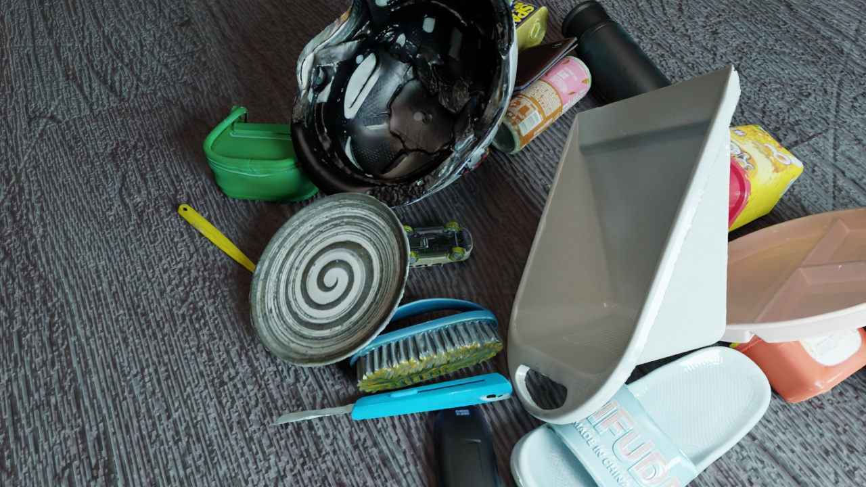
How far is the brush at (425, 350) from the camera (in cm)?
58.3
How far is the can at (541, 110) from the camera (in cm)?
76.1
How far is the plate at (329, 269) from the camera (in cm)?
60.2
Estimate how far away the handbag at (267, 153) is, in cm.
73.0
